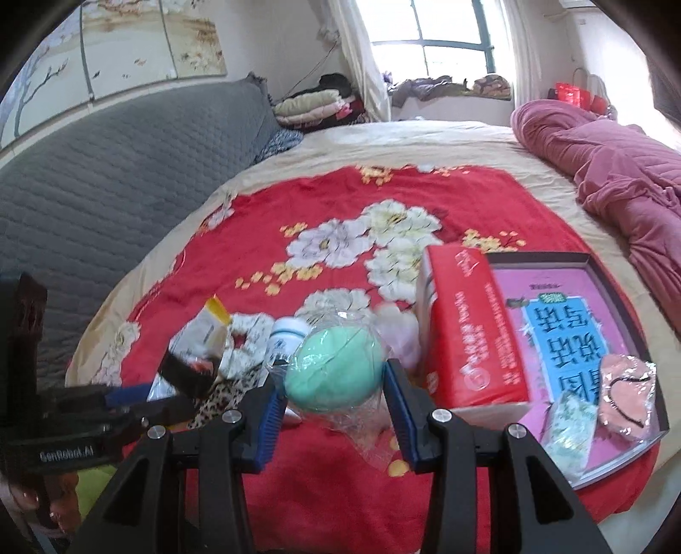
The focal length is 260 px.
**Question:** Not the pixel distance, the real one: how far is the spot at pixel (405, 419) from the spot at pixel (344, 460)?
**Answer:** 15.0 centimeters.

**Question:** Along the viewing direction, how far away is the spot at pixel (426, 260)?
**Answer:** 24.6 centimeters.

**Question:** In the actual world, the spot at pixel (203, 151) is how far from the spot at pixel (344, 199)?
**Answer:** 81.9 centimeters.

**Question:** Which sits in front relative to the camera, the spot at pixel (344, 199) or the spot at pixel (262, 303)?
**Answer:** The spot at pixel (262, 303).

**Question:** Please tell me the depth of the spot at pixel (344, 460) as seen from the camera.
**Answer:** 19.1 centimeters.

